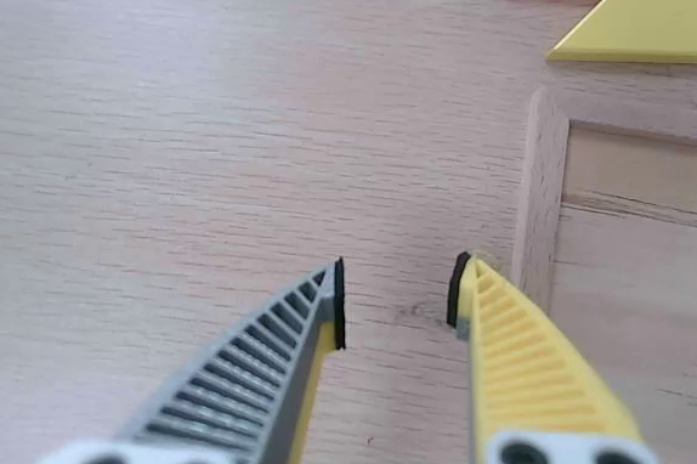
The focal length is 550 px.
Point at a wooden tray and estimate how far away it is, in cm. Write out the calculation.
Pixel: (542, 191)
Opposite edges: (641, 105), (641, 425)
Size in pixels = 425 - 105 = 320 px
Actual size ≈ 9.9 cm
Depth = focal length × actual size / size in pixels = 550 × 9.9 / 320 = 17.0 cm
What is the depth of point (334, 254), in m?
0.169
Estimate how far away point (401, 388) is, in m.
0.165
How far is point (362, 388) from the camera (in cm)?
16.5
